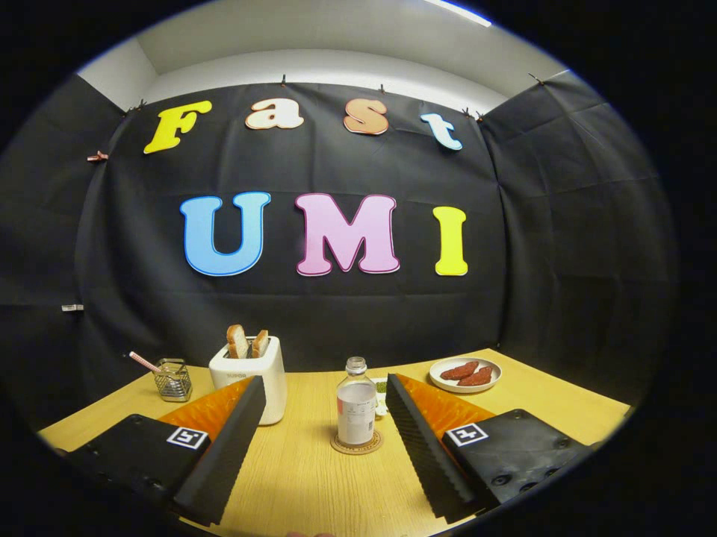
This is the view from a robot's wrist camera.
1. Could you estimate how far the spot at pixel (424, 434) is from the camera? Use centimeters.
7.4 cm.
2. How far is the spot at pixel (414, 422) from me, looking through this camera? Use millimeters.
86 mm.
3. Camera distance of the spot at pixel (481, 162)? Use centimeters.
106.0 cm.
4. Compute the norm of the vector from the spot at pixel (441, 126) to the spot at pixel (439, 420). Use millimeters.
1366 mm.
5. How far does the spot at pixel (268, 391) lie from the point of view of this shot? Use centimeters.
34.8 cm.
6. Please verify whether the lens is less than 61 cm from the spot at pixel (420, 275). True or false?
False.
